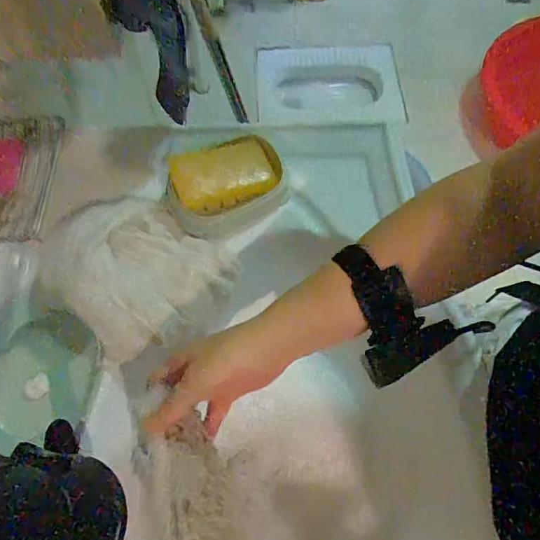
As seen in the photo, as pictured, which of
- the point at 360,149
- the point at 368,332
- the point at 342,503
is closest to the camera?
the point at 368,332

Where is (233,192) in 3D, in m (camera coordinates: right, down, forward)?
(-0.039, -0.083, 0.486)

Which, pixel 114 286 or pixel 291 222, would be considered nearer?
pixel 114 286

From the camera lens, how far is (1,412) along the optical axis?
398 mm

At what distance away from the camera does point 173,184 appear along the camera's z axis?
475 millimetres

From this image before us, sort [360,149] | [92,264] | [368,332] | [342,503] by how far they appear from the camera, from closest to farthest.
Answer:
[368,332]
[92,264]
[342,503]
[360,149]

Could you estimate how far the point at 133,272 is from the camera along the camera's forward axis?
16.77 inches

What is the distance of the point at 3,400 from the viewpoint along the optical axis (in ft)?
1.318

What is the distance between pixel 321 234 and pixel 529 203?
9.37 inches

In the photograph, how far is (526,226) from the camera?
0.297m

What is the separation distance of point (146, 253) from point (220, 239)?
7.7 centimetres

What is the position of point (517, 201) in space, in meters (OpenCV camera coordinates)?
(0.156, -0.043, 0.289)

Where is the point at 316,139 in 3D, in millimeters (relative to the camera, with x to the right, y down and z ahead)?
(54, -153, 537)

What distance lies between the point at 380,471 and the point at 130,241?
13.54 inches

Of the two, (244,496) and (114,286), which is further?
(244,496)

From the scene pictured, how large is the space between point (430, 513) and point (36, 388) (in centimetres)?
39.7

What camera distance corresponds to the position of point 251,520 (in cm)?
45.9

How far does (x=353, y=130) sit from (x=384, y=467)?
1.206 feet

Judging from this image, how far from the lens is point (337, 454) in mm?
472

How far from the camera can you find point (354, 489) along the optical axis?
464 mm

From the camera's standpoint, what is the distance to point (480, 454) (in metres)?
0.437

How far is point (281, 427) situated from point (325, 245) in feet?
0.663

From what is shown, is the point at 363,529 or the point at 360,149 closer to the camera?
the point at 363,529
